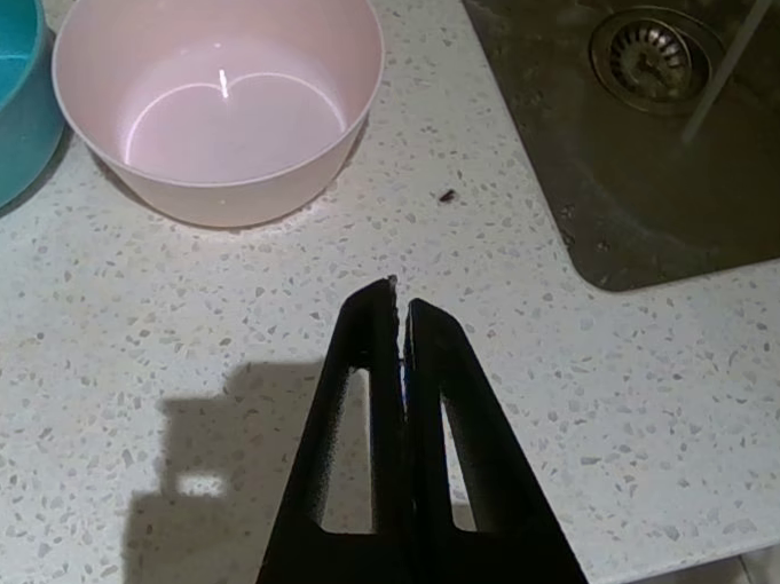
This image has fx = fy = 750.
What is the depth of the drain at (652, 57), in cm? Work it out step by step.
Physical size ~ 9.4 cm
Edge pixels: (596, 29), (704, 83)
Size in pixels = sqrt((704 - 596)**2 + (83 - 29)**2) = 121 px
Depth = focal length * physical size / size in pixels = 750 * 9.4 / 121 = 58.3 cm
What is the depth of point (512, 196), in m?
0.294
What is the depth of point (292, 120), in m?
0.306
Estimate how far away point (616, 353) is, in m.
0.268
